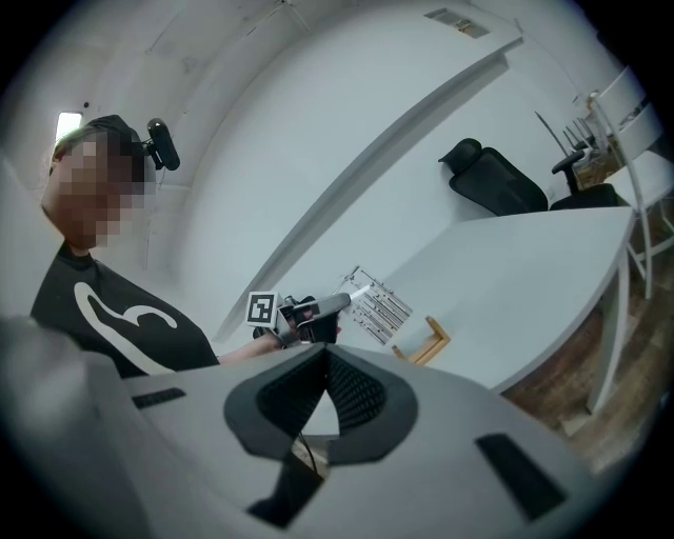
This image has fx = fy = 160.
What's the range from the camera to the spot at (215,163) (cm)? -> 119.4 centimeters
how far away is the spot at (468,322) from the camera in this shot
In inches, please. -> 10.2 inches
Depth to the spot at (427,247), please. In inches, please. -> 36.0 inches
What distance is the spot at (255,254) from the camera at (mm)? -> 1222 millimeters
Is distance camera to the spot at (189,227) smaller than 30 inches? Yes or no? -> no
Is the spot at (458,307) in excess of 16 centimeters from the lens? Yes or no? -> yes
